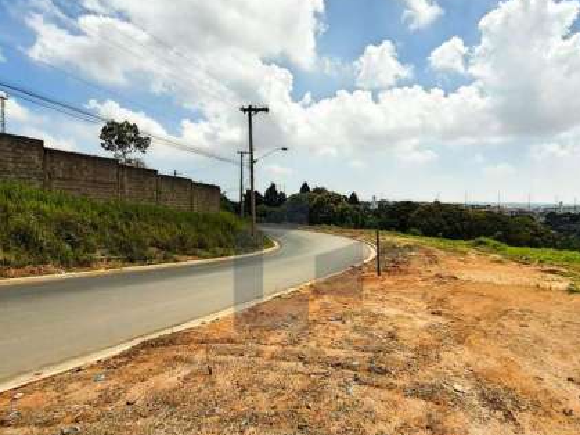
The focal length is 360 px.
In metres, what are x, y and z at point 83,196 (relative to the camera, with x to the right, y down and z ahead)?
(-10.30, -1.06, 18.59)

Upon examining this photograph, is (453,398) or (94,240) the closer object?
(453,398)

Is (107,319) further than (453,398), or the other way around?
(107,319)

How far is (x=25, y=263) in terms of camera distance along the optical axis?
1165 cm

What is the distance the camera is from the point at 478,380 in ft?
13.8

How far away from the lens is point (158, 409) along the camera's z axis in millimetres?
3541

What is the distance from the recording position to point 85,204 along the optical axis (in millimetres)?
16721

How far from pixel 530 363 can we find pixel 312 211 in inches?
2277

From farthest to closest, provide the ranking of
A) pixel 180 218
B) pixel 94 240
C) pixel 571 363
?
pixel 180 218, pixel 94 240, pixel 571 363

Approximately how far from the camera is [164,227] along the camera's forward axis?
18707 millimetres

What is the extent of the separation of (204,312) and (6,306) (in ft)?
12.6

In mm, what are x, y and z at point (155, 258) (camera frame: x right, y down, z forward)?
(-5702, 1773, 15737)

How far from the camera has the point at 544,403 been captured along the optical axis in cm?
368

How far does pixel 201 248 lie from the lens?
19.7m

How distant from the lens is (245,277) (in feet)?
39.1

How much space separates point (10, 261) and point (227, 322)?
8.74 m

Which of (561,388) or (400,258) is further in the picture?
(400,258)

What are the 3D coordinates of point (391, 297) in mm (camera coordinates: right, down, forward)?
(2553, 2000, 8830)

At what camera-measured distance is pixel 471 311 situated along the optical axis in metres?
7.43

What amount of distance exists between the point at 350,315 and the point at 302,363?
2.63 metres

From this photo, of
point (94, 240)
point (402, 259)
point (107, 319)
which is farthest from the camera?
point (402, 259)

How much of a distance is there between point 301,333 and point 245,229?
22.2 metres

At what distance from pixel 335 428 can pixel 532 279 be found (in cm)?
1185
